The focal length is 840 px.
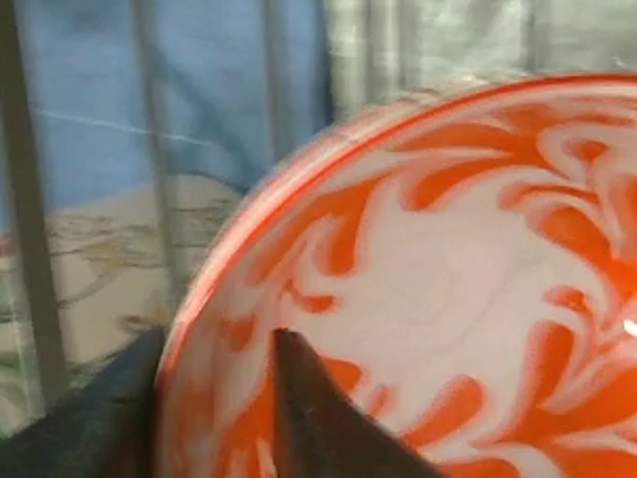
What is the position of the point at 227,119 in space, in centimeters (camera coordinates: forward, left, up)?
(25.7, 2.9, 3.7)

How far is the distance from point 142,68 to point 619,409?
18.7 centimetres

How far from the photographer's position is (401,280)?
0.16 meters

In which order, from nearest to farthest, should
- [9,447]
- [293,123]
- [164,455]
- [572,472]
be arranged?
[9,447], [164,455], [572,472], [293,123]

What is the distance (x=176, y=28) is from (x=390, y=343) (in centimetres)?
14.6

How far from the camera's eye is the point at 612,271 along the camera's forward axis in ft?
0.53

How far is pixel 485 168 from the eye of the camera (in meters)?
0.15

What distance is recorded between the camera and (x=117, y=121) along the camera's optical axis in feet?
0.97

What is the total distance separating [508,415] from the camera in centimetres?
16.7

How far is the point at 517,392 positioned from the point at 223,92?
5.30 inches

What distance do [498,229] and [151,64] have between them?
158 mm

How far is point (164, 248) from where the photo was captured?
0.24 meters

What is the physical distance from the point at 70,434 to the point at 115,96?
21.7 centimetres

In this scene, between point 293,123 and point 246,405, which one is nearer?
point 246,405

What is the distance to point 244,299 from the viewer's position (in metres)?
0.14

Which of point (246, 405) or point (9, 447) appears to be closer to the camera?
point (9, 447)

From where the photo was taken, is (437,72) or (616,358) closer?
(616,358)

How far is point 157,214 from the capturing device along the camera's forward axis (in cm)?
24.9

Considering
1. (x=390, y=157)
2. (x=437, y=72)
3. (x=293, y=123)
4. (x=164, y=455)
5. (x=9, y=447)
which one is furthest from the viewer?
(x=293, y=123)

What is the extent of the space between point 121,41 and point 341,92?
9.3 centimetres

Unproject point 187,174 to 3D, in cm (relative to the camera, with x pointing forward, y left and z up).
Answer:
(27.9, 4.5, 2.2)

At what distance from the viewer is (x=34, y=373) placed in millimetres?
165

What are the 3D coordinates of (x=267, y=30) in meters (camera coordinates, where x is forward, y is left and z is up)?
(0.239, 0.015, 0.060)
